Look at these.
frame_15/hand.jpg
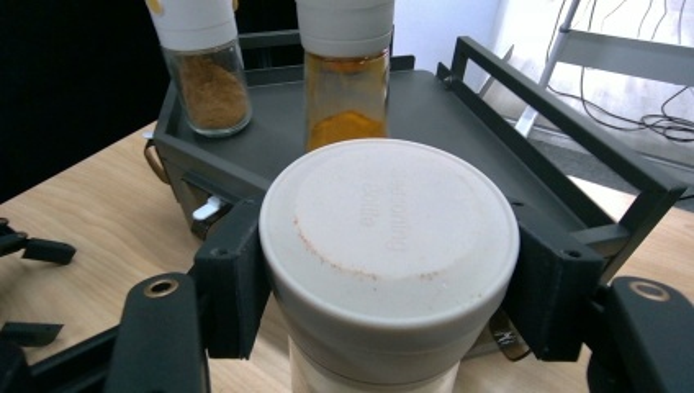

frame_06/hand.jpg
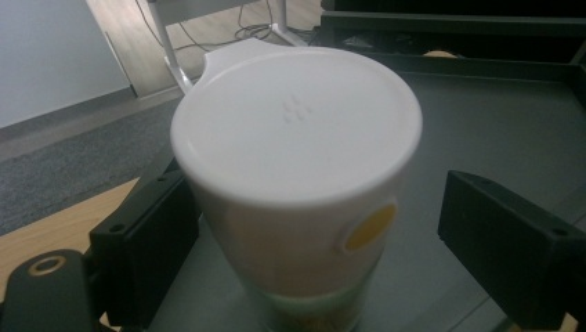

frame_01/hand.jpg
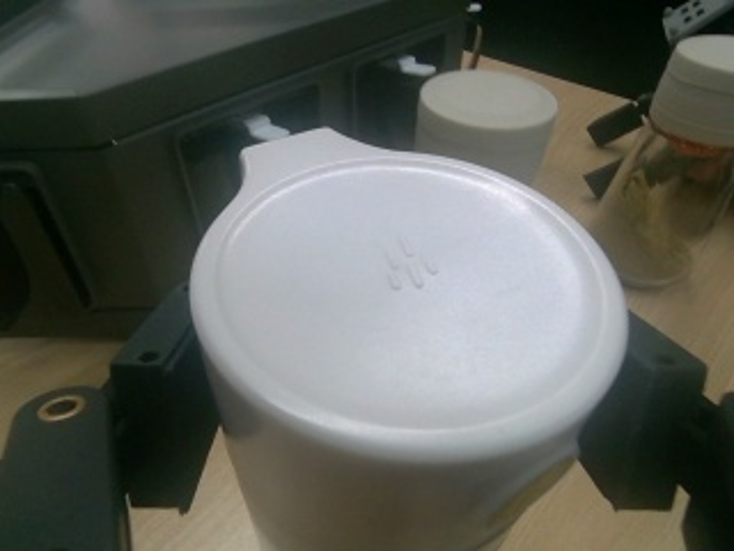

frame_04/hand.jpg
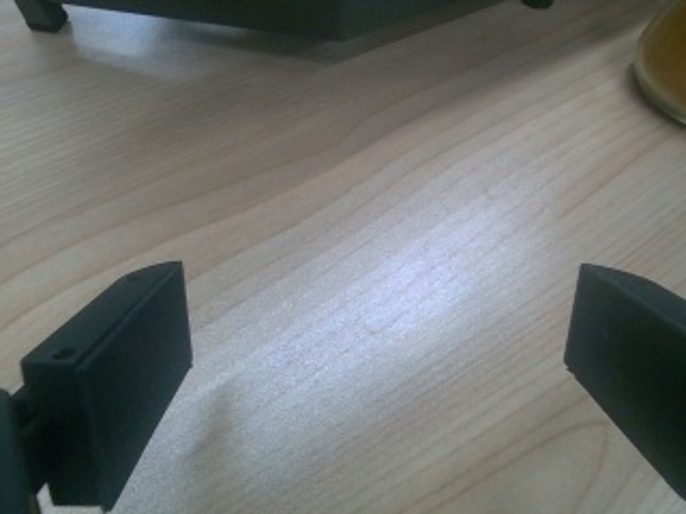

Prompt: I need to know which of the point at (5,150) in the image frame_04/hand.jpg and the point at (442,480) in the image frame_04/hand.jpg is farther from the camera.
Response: Given the point at (5,150) in the image frame_04/hand.jpg and the point at (442,480) in the image frame_04/hand.jpg, the farther one from the lens is the point at (5,150) in the image frame_04/hand.jpg.

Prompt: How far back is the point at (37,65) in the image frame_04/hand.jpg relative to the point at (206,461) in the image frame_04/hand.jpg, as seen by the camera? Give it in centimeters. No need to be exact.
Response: The distance from the camera to the point at (37,65) in the image frame_04/hand.jpg exceeds that to the point at (206,461) in the image frame_04/hand.jpg by 9 cm.

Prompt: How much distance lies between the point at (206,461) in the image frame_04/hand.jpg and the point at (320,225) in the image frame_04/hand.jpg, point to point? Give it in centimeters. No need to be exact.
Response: Measured point to point, the point at (206,461) in the image frame_04/hand.jpg and the point at (320,225) in the image frame_04/hand.jpg are 9 cm apart.

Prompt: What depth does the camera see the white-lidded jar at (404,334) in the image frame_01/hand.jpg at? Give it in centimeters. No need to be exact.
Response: The camera sees the white-lidded jar at (404,334) in the image frame_01/hand.jpg at a depth of 7 cm.

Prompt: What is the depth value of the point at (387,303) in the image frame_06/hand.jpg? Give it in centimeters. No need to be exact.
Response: The depth of the point at (387,303) in the image frame_06/hand.jpg is 17 cm.

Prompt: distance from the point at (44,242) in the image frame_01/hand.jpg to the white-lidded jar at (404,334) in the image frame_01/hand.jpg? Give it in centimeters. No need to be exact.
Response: Measured in 3D, the distance from the point at (44,242) in the image frame_01/hand.jpg to the white-lidded jar at (404,334) in the image frame_01/hand.jpg is 20 cm.

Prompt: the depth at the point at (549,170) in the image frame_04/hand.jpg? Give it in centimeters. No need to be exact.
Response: By my estimate, the point at (549,170) in the image frame_04/hand.jpg is 20 cm from the camera.

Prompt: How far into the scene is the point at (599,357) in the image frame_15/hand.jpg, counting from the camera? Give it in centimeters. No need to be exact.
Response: The estimated depth of the point at (599,357) in the image frame_15/hand.jpg from the camera is 7 cm.

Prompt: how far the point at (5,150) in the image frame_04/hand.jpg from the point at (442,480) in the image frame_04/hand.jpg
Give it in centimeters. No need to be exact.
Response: The vector from the point at (5,150) in the image frame_04/hand.jpg to the point at (442,480) in the image frame_04/hand.jpg has a length of 20 cm.

